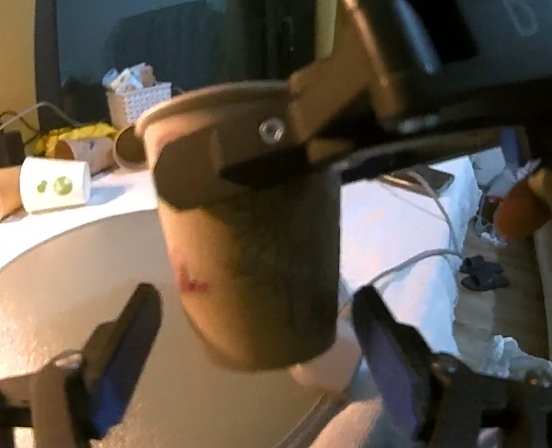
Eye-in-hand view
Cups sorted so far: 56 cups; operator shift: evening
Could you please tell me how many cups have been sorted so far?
So far, 56 cups have been sorted.
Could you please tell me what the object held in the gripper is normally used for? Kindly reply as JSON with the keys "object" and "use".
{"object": "paper cup", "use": "holding drinks"}
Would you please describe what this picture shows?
A dark robotic gripper holds a brown cup above a round grey surface, with more cups, a small white basket and a white-covered surface in the background.
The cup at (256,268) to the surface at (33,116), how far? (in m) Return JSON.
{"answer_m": 0.581}
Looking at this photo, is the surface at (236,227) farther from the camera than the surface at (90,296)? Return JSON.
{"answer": false}
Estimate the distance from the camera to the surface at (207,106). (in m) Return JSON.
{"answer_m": 0.084}
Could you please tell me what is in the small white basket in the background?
Some crumpled white and pale items are in the small white basket.
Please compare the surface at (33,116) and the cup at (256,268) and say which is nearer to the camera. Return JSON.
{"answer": "cup at (256,268)"}
